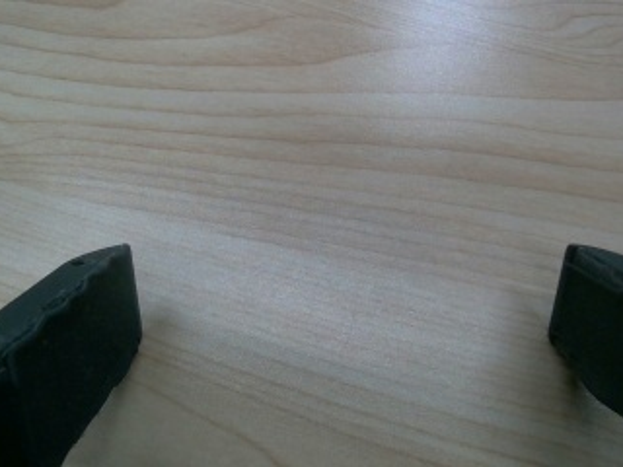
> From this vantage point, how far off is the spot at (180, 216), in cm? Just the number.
11.0
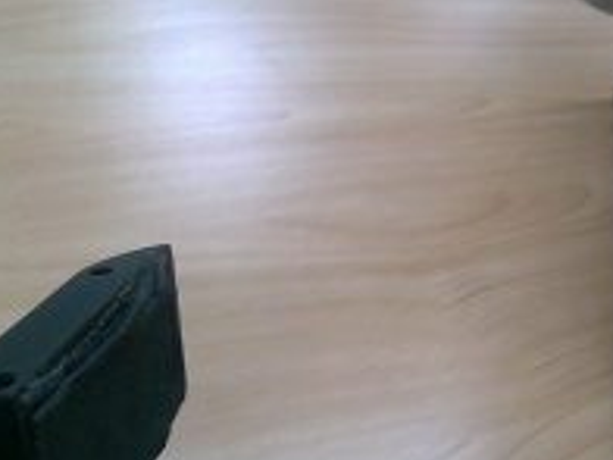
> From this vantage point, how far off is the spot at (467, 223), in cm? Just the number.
25.7
